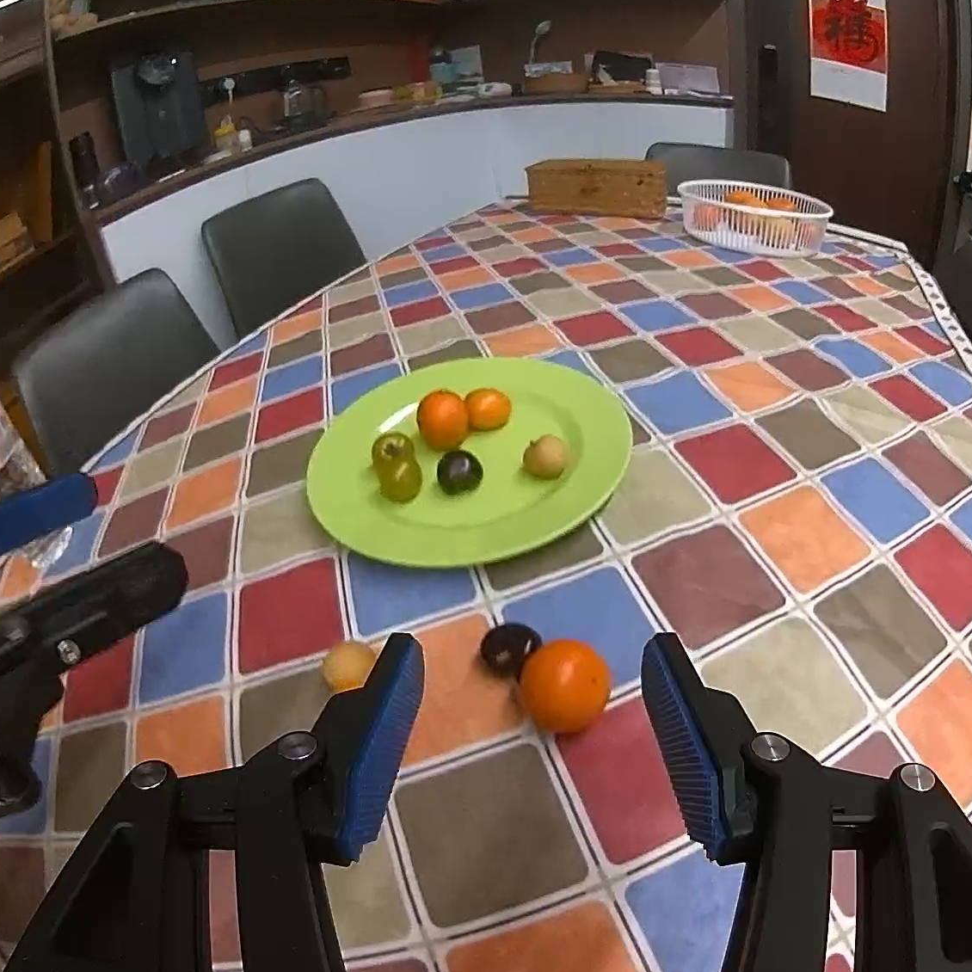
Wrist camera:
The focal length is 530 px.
Estimate, in the real 3D scene, the distance from the glossy orange at (565,679) to the wicker box at (603,186). I need it in inches.
=> 35.6 inches
Where along the depth axis is the glossy orange at (565,679), counting from the camera, in inches?
=> 8.1 inches
The glossy orange at (565,679) width, in inches?
=> 1.5 inches
How far does the green tomato at (402,481) lie from the point of view of this shot, in inches?
=> 12.7 inches
